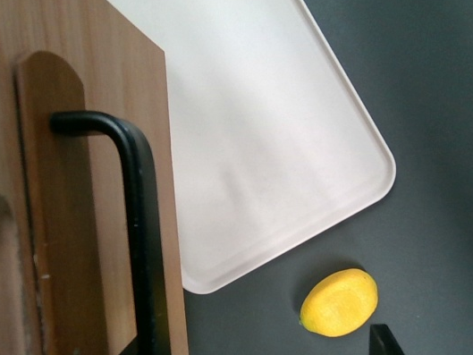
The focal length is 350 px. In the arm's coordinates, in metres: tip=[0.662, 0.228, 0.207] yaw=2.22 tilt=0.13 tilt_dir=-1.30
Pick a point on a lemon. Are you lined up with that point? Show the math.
Lemon: at (340, 302)
Spot straight below the gripper: (302, 244)
Offset right in the image ≈ 0.039 m
Offset up in the image ≈ -0.052 m
Image right, in the arm's axes = (cos(yaw), sin(yaw)) = (cos(2.22), sin(2.22)) = (-0.605, 0.797)
Image up, in the arm's axes = (-sin(yaw), cos(yaw)) = (-0.797, -0.605)
Move = offset right × image right + offset up × image up = 0.039 × (-0.605, 0.797) + (-0.052) × (-0.797, -0.605) = (0.018, 0.063) m
Goal = tip + move = (0.662, 0.228) + (0.018, 0.063) = (0.680, 0.291) m
Distance to move = √(0.018² + 0.063²) = 0.066 m
Lined up (within 0.02 m)? 0.066 ≥ 0.02, so no
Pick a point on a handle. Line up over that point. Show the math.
Handle: at (143, 266)
Spot straight below the gripper: (302, 244)
Offset right in the image ≈ -0.032 m
Offset up in the image ≈ 0.038 m (measured parallel to the ground, though from here the point appears below the landing spot)
Image right, in the arm's axes = (cos(yaw), sin(yaw)) = (cos(2.22), sin(2.22)) = (-0.605, 0.797)
Image up, in the arm's axes = (-sin(yaw), cos(yaw)) = (-0.797, -0.605)
Move = offset right × image right + offset up × image up = -0.032 × (-0.605, 0.797) + 0.038 × (-0.797, -0.605) = (-0.011, -0.048) m
Goal = tip + move = (0.662, 0.228) + (-0.011, -0.048) = (0.651, 0.180) m
Distance to move = √((-0.011)² + (-0.048)²) = 0.049 m
Lined up before the move (within 0.02 m)? 0.049 ≥ 0.02, so no
